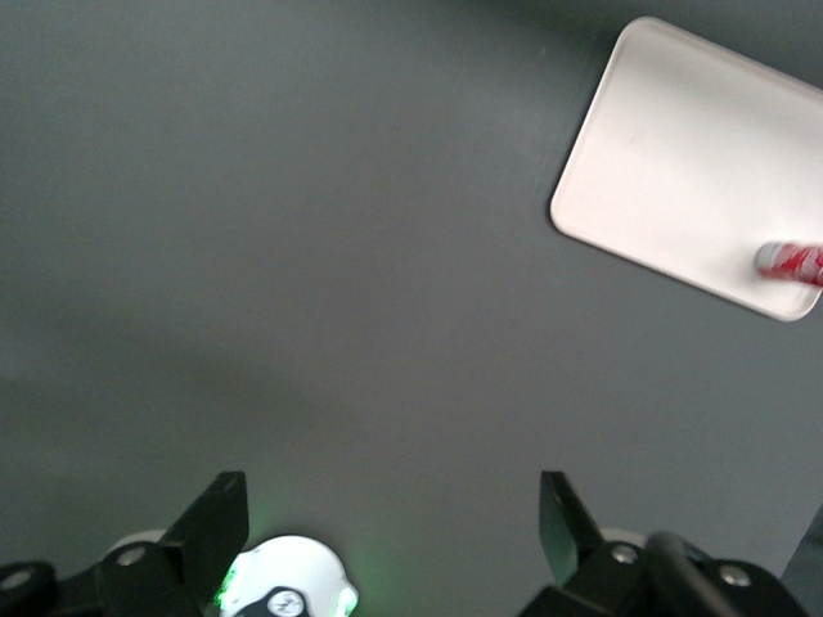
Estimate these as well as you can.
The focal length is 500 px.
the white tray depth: 60 cm
